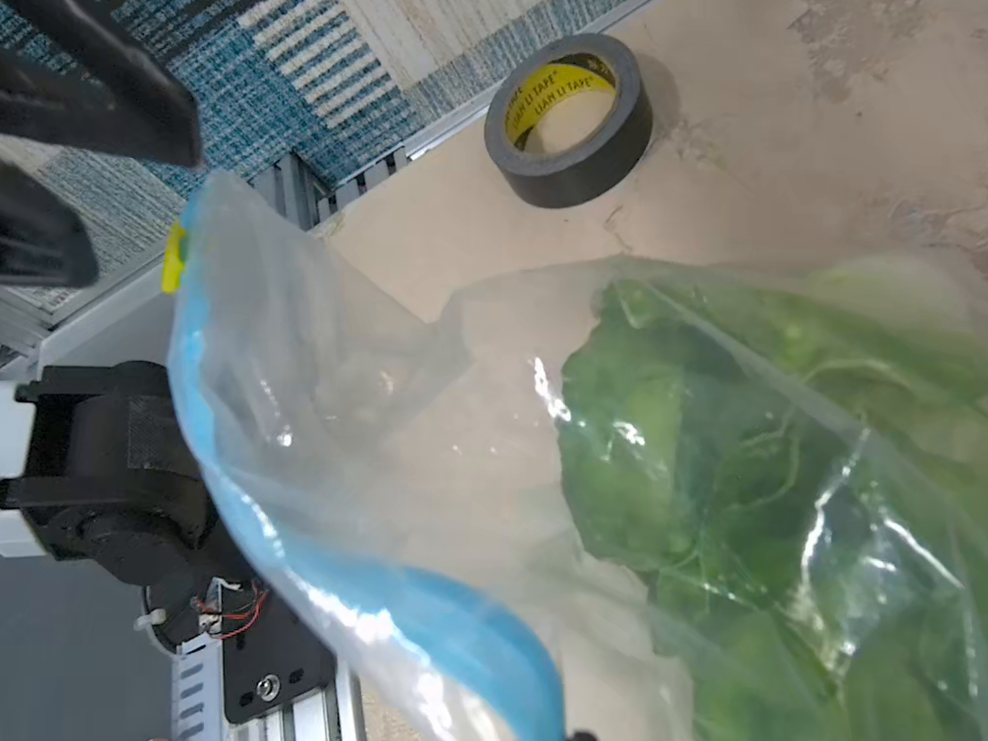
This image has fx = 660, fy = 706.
<question>Looking at the picture, what's the actual width of the tape roll? Answer in centimeters.</question>
<answer>10</answer>
